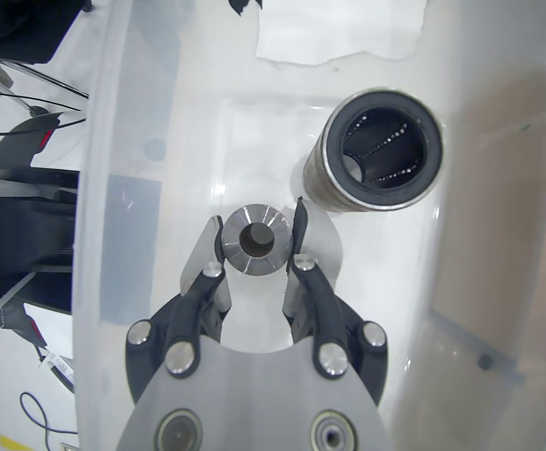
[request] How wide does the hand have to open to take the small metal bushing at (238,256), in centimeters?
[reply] 3.7
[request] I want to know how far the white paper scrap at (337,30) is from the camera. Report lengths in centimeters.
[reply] 14.9
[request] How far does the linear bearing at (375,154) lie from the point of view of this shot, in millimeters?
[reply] 119
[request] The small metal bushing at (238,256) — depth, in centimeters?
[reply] 10.5
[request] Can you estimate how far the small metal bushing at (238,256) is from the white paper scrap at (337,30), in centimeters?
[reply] 18.3
